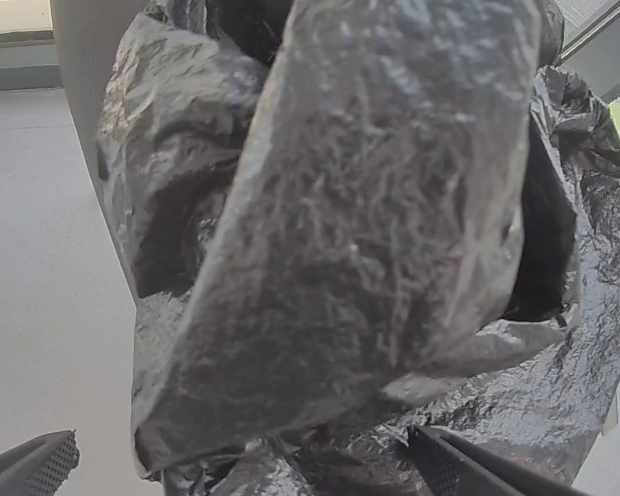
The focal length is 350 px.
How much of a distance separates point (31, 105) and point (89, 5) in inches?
20.66

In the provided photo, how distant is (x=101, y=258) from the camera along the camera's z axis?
18.98 inches

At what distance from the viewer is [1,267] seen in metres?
0.406

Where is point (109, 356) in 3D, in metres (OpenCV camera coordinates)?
(-0.287, 0.159, 0.446)

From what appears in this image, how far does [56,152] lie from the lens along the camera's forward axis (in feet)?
1.616

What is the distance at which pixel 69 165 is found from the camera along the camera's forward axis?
49.7 cm

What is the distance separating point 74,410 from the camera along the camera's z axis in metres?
0.401

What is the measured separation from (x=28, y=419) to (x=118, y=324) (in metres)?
0.198

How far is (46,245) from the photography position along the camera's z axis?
447 millimetres

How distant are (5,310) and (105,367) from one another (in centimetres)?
17.8

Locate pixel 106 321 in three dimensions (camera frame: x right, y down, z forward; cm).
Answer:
(-29.7, 11.0, 45.9)

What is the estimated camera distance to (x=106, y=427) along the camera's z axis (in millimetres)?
415

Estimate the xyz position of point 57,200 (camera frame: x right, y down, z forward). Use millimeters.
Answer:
(-398, -81, 474)

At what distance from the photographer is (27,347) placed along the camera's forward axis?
0.394 metres

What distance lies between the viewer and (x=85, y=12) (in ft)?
0.496
